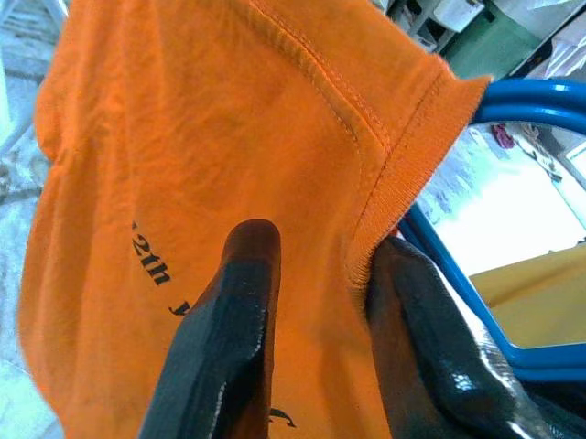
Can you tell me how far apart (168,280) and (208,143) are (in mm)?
84

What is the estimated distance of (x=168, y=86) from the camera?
0.156 meters

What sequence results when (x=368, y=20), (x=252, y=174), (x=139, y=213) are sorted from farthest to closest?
(x=139, y=213) > (x=252, y=174) > (x=368, y=20)

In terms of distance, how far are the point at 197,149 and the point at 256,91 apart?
0.136ft

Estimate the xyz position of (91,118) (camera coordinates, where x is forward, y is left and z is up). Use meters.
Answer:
(0.226, 0.127, 0.063)

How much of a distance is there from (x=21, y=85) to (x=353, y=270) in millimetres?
1114

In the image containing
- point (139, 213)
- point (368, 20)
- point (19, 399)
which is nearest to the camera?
point (368, 20)

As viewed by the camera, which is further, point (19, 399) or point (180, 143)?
point (19, 399)

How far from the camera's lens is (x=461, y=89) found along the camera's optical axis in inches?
2.93

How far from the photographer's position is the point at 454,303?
6.5cm

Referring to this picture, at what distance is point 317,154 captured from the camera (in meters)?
0.108

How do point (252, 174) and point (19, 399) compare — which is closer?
point (252, 174)

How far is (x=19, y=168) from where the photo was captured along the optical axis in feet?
2.644

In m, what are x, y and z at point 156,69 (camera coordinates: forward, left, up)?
(0.161, 0.062, 0.066)

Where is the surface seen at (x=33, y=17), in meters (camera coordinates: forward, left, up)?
(1.017, 0.730, 0.560)

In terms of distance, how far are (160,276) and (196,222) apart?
0.165 feet

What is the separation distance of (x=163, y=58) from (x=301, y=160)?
0.286 ft

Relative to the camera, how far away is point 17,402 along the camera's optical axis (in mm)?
598

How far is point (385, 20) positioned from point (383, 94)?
0.71 inches

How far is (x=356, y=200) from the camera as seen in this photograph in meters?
0.090

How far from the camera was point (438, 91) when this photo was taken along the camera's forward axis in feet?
0.251

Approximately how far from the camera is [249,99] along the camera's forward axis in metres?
0.128

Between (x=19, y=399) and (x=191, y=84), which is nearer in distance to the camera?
(x=191, y=84)
